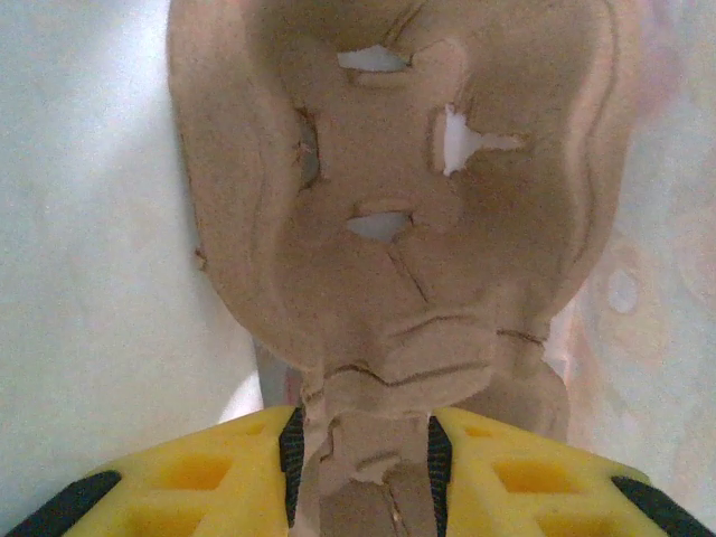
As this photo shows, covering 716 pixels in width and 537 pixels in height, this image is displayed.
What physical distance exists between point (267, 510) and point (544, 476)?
0.142 ft

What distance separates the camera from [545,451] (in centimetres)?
6.9

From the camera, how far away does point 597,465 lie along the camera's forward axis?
0.06 m

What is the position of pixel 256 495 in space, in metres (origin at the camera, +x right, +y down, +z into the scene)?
(-0.014, 0.032, 0.061)

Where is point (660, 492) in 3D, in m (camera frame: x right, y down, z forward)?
(0.041, 0.030, 0.058)

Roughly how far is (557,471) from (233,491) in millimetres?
48

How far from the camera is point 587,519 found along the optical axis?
5.6 centimetres

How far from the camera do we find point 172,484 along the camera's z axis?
0.07m

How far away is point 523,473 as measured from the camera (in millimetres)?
70

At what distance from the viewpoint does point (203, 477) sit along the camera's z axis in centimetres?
7.1

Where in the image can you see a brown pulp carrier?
(392, 200)

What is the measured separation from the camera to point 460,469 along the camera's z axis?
6.6cm

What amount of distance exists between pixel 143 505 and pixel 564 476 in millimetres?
59

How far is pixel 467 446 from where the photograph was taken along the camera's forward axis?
0.07 meters

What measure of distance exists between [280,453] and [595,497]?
0.05m
